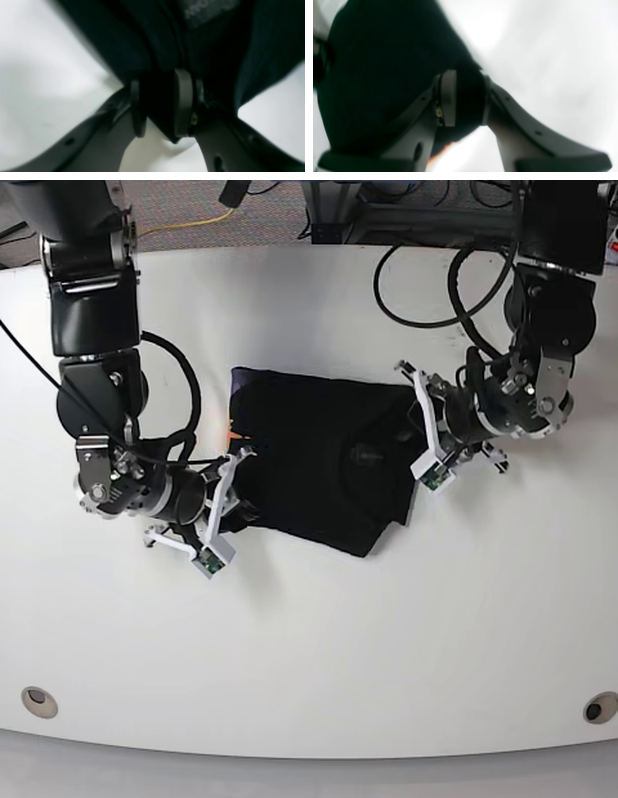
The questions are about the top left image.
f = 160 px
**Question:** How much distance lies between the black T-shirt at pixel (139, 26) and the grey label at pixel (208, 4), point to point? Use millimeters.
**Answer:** Roughly 55 mm.

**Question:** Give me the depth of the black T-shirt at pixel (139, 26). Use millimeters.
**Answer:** Maybe 113 mm.

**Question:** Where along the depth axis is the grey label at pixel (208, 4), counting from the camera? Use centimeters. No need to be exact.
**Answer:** 12 cm.

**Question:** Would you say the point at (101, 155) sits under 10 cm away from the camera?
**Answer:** yes

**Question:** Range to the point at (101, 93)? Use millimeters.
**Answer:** Around 126 mm.

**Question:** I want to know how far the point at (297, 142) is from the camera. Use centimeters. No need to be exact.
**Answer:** Maybe 13 cm.

